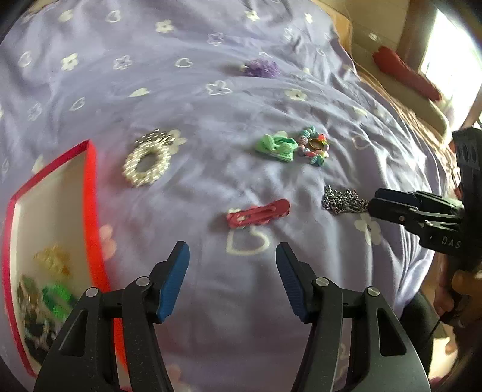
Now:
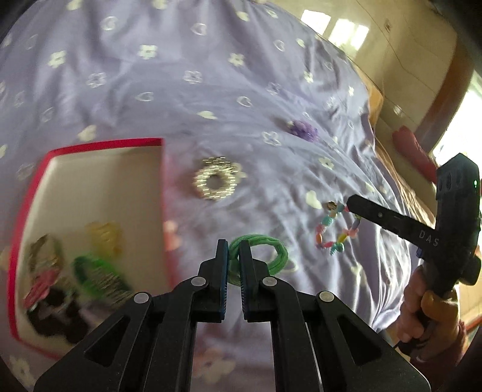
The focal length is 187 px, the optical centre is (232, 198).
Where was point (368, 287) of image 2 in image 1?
[386, 242]
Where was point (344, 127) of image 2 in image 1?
[314, 56]
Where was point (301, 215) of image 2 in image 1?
[268, 166]
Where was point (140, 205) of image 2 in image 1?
[79, 218]
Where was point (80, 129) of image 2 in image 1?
[32, 164]
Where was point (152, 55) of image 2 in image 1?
[75, 63]
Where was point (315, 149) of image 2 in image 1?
[279, 84]
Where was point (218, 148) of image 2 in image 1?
[151, 122]
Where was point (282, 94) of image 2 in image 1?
[228, 42]
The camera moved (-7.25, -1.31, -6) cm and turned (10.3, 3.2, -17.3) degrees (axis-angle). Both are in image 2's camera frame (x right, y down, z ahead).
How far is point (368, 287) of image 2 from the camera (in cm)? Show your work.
In image 1: (386, 242)
Lens distortion: too large to triangulate
Estimated depth: about 20.0 cm
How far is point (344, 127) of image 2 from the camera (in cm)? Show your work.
In image 1: (314, 56)
Lens distortion: too large to triangulate
Estimated depth: about 59.0 cm
